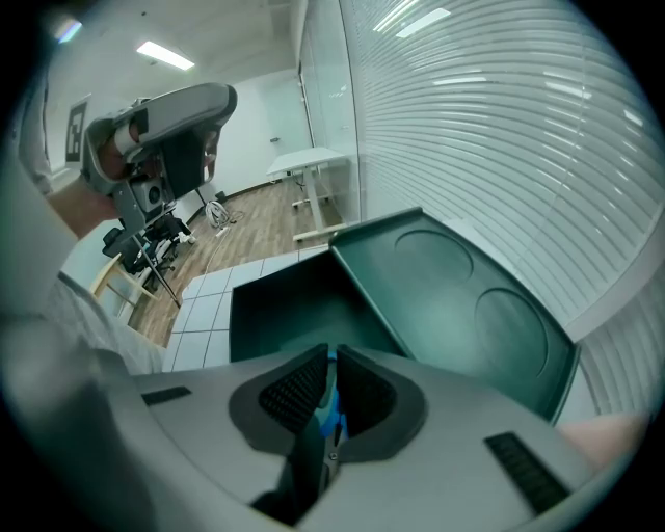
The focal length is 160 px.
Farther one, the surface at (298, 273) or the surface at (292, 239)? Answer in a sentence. The surface at (292, 239) sits farther back.
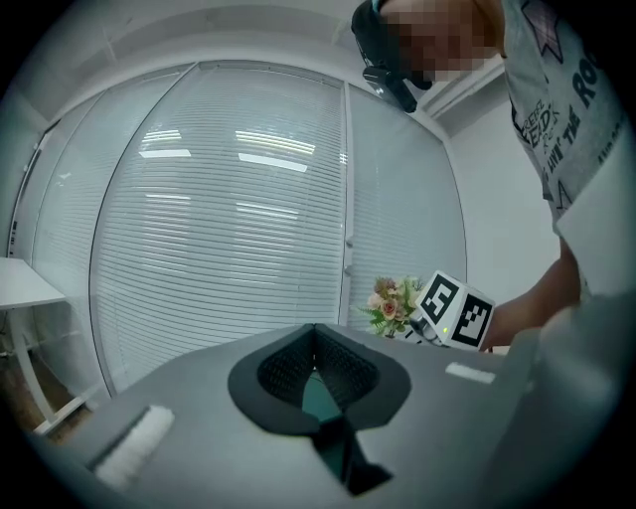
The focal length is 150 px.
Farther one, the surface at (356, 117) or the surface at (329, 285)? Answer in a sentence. The surface at (356, 117) sits farther back.
